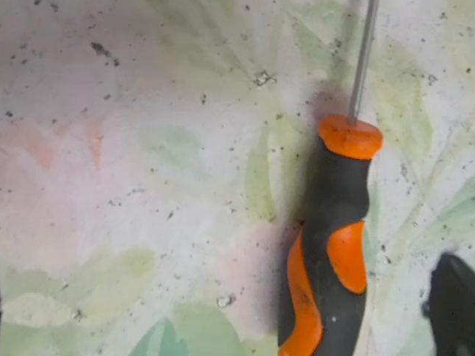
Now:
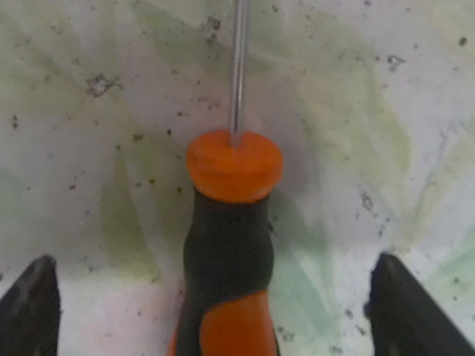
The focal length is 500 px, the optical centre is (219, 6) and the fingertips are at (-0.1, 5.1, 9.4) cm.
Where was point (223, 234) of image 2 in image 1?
[348, 180]
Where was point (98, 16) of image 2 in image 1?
[270, 30]
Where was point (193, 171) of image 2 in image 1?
[331, 138]
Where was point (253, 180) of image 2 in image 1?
[370, 146]
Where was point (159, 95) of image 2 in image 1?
[297, 88]
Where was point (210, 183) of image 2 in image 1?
[343, 146]
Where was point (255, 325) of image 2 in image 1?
[359, 242]
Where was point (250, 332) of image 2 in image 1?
[356, 247]
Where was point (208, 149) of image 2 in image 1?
[334, 126]
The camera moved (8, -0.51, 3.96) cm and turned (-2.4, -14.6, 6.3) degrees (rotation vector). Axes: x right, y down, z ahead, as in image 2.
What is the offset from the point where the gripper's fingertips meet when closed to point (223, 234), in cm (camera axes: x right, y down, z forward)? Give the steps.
Match in image 1: (348, 180)
Lens distortion: small
With the camera's turn undone = (348, 180) rotated by (2.4, 14.6, -6.3) degrees = (514, 151)
Disparity in x = 514 - 223 = 291 px
Pixels from centre = 514 - 219 = 295 px
Depth = (focal length * move right - pixels from centre * move ahead) / disparity = (500 * 8 - 295 * 3.96) / 291 = (4000 - 1168.2) / 291 = 2831.8 / 291 = 9.7 cm
Right of the camera: about 0.1 cm
Down from the camera: about 4.2 cm
Offset = (right, down, depth) - fingertips = (0.1, 4.2, 9.7) - (-0.1, 5.1, 9.4) = (0.2, -0.9, 0.3) cm
Would closing now pinch that exact spot? maybe
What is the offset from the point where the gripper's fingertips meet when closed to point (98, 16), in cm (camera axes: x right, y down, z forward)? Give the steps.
Match in image 1: (270, 30)
Lens distortion: small
With the camera's turn undone = (270, 30) rotated by (2.4, 14.6, -6.3) degrees = (406, -4)
Disparity in x = 406 - 98 = 308 px
Pixels from centre = 406 - 219 = 187 px
Depth = (focal length * move right - pixels from centre * move ahead) / disparity = (500 * 8 - 187 * 3.96) / 308 = (4000 - 740.52) / 308 = 3259.48 / 308 = 10.6 cm
Right of the camera = (x - centre x) * depth / focal length = (98 - 219) * 10.6 / 500 = -2.6 cm
Down from the camera = (y - centre y) * depth / focal length = (16 - 6) * 10.6 / 500 = 0.2 cm
Offset = (right, down, depth) - fingertips = (-2.6, 0.2, 10.6) - (-0.1, 5.1, 9.4) = (-2.5, -4.9, 1.2) cm
Would closing now pinch that exact spot? no
